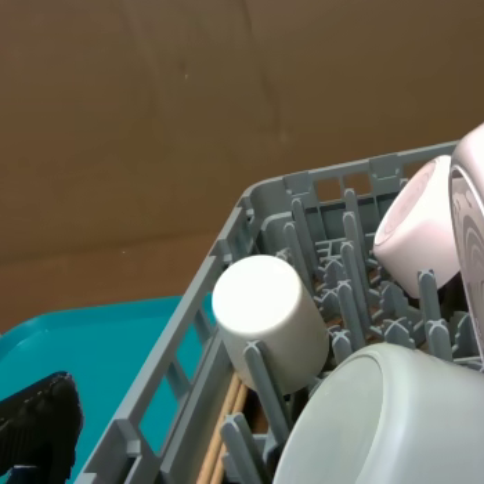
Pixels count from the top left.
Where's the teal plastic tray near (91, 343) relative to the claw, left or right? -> The teal plastic tray near (91, 343)? left.
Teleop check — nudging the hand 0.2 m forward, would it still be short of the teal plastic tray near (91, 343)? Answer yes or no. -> yes
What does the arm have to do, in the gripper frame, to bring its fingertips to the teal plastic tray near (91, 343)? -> Shift 0.216 m left, 0.235 m down and 0.312 m forward.
